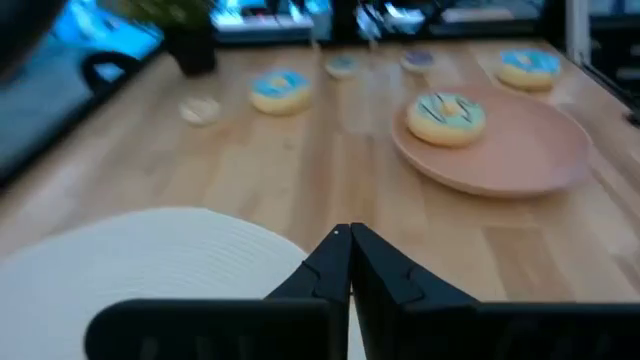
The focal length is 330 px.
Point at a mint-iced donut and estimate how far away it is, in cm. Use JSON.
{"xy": [281, 89], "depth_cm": 43.5}
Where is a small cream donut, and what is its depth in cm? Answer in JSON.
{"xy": [445, 121], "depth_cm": 32.9}
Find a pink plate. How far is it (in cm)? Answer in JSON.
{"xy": [525, 160], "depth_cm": 32.6}
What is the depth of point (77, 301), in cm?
24.2
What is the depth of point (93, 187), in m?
0.346
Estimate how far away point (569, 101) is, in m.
0.410
